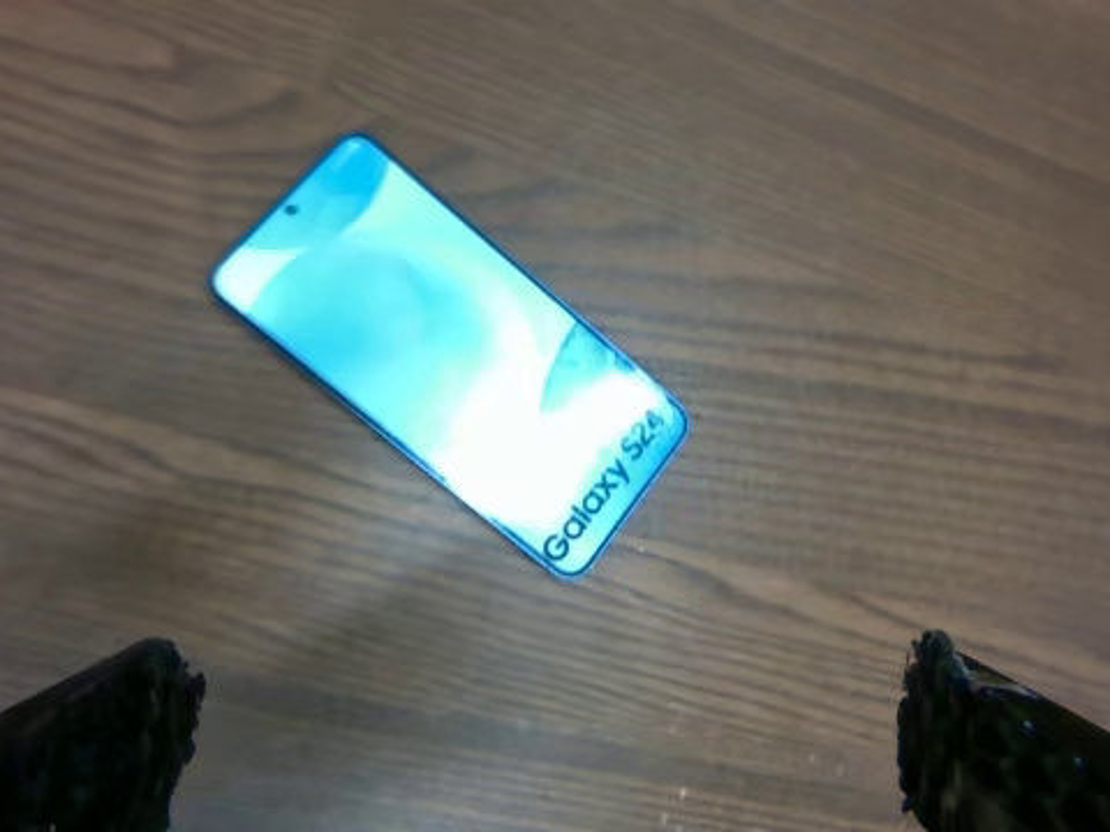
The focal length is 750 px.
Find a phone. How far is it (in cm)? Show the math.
Position in the image: (366, 278)
Edges: (277, 203), (634, 505)
Apparent size = √((634 - 277)² + (505 - 203)²) = 468 px
Physical size ≈ 15.6 cm
Distance from the camera = focal length · physical size / apparent size = 750 · 15.6 / 468 = 25.0 cm
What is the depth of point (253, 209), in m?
0.25
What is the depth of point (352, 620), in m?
0.25
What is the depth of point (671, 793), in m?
0.27
